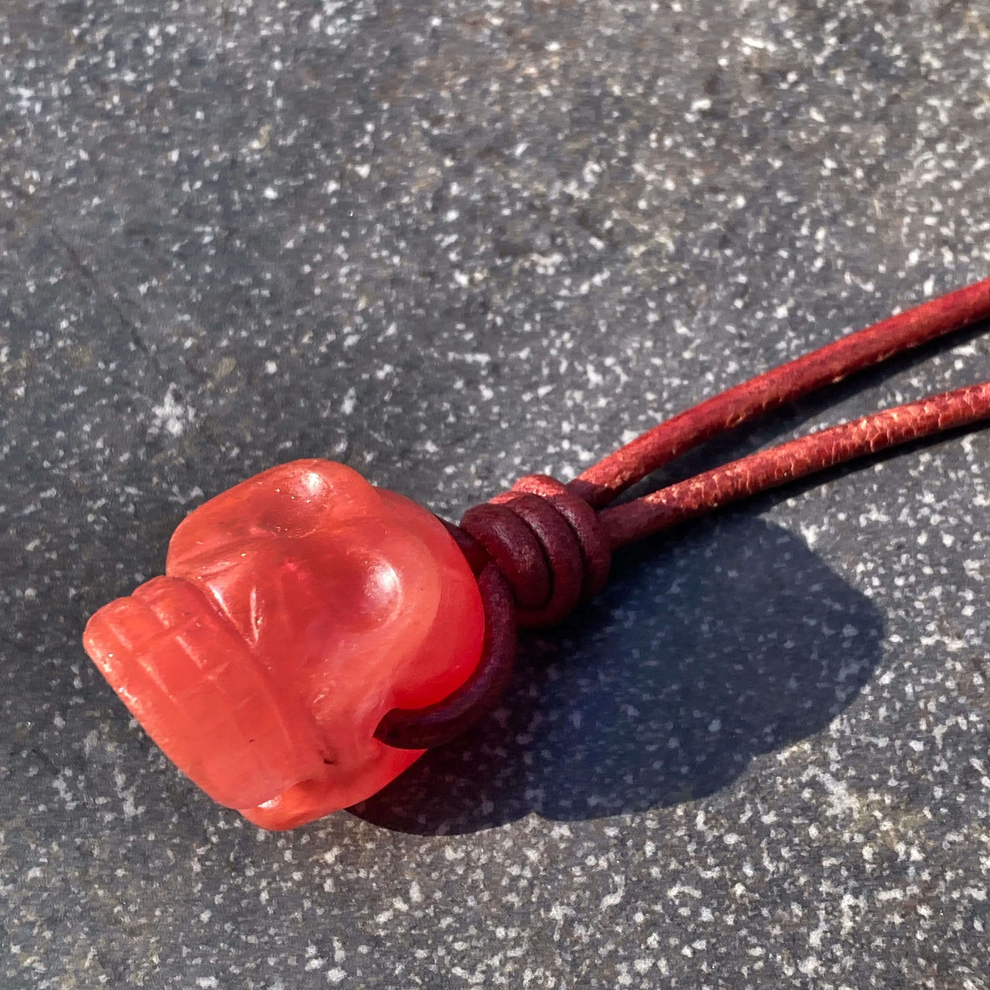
[INFO] the cherry quartz skull pendant at (292, 638) to the point at (909, 833) dist: 40 mm
[INFO] the point at (612, 599) depth: 103 mm
[INFO] the leather knot z distance from camera: 95 mm
[INFO] the cherry quartz skull pendant at (292, 638) depth from viewpoint: 87 mm
[INFO] distance camera to the point at (15, 279): 113 mm
[INFO] the point at (15, 279)–the leather knot at (541, 547) distance: 45 mm
